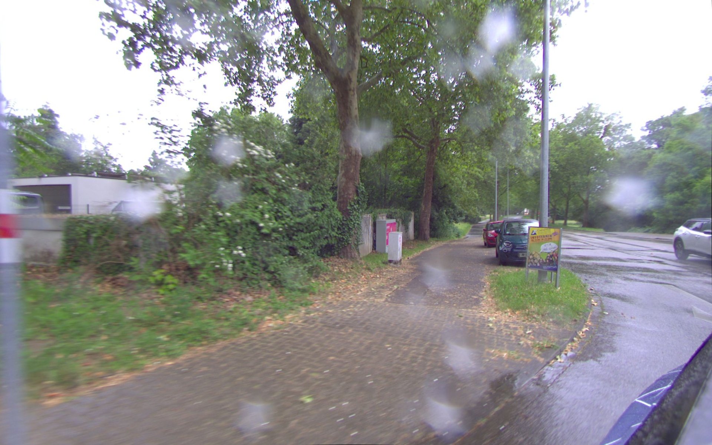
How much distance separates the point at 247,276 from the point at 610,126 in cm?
6694

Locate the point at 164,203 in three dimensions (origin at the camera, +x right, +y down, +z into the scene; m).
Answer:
(-2.77, -0.22, 5.46)

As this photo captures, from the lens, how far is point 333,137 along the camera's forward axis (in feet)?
29.4

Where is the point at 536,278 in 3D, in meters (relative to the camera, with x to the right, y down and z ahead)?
(4.06, 1.27, 8.09)

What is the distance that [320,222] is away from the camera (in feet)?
28.3

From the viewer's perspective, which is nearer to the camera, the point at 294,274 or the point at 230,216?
the point at 230,216

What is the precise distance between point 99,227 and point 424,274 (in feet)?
23.6

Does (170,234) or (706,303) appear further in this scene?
(706,303)

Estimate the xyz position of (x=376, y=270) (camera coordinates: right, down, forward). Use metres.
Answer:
(0.67, 1.35, 9.91)

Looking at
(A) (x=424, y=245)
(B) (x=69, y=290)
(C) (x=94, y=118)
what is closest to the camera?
(B) (x=69, y=290)

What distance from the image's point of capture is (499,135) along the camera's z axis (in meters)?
19.6

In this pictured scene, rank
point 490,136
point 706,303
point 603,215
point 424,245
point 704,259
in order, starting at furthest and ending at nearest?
point 603,215
point 490,136
point 424,245
point 704,259
point 706,303

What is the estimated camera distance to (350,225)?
421 inches

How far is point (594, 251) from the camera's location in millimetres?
16716

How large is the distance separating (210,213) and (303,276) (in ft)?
8.04

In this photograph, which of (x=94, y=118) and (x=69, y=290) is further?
(x=94, y=118)

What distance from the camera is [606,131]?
188 feet

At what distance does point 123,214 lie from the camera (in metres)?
6.65

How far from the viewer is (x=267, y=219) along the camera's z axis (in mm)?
7225

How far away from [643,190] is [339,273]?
52.3 m

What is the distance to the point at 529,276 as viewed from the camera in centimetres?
781

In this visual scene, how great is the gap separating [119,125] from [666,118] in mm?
82175

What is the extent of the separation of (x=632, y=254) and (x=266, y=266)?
15.7 m
